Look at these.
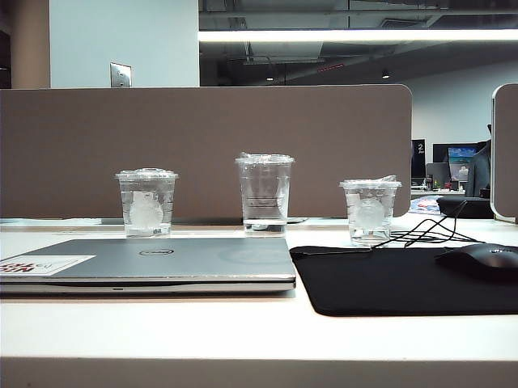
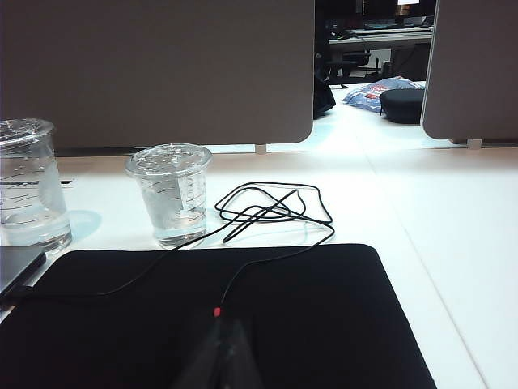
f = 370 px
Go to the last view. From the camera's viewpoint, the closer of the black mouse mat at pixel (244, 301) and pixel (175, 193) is the black mouse mat at pixel (244, 301).
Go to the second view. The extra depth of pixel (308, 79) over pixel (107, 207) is 9 cm.
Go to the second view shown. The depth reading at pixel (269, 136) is 69 cm.
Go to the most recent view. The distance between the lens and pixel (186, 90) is 66 cm.
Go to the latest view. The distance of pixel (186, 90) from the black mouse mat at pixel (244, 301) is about 45 cm.
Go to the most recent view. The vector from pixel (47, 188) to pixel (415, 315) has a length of 40 cm.
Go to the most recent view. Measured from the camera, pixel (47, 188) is 41 cm away.
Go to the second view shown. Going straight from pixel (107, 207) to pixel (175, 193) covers 20 cm.
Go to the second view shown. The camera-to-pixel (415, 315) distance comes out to 32 cm.
